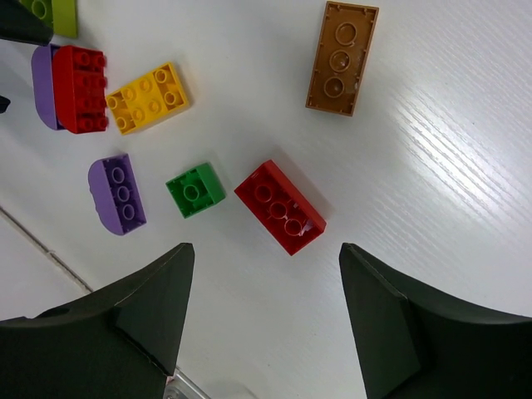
To end up at the green brick at column 195, row 189, should the brown brick at column 342, row 58 be nudged left or right?
Left.
Find the red brick at column 280, row 207 in the image. Is the green brick at column 195, row 189 to the right or left of it?
Left.
Relative to where the red brick at column 280, row 207 is in the frame, is the brown brick at column 342, row 58 up or down?
Up.
Should the brown brick at column 342, row 58 go down or up in the frame in order to reach the green brick at column 195, row 189?
Down.
